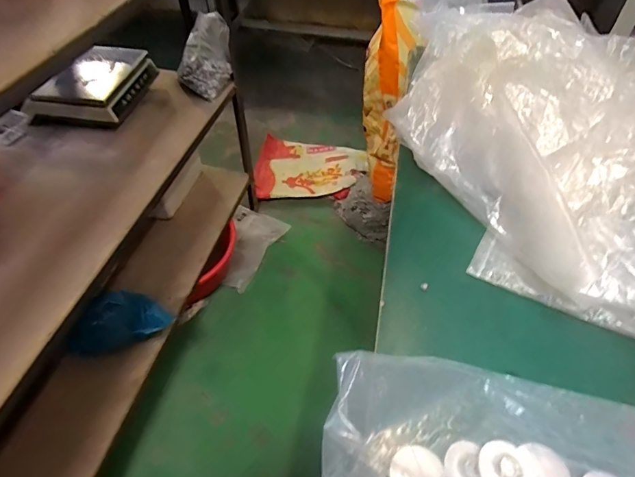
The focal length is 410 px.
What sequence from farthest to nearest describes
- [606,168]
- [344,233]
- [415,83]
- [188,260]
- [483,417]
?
[344,233], [188,260], [415,83], [606,168], [483,417]

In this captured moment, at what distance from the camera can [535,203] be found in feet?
2.081

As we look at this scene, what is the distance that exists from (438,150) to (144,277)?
0.929m

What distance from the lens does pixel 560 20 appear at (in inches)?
30.66

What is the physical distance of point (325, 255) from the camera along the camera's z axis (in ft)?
5.149

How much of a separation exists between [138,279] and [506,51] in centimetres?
110.2

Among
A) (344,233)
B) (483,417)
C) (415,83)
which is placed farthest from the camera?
(344,233)

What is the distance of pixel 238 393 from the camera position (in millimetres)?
1201

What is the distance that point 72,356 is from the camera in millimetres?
961

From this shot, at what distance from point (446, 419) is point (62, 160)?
1.102 meters

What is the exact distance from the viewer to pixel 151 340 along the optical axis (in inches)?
42.69

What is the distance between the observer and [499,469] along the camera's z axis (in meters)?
0.445

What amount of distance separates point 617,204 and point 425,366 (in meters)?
0.395

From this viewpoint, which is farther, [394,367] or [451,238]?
[451,238]

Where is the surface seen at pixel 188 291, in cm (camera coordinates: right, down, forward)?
(-39.6, 16.2, 124.2)

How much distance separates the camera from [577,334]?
1.933ft

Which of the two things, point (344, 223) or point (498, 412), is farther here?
point (344, 223)

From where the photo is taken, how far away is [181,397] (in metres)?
1.192

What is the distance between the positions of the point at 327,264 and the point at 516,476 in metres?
1.126

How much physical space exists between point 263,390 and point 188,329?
36.1 centimetres

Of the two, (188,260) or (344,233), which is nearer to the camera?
(188,260)

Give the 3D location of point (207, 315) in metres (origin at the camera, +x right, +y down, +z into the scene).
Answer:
(-0.386, 0.270, 1.422)

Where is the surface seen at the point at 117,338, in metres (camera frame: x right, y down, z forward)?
(-0.506, 0.252, 1.021)
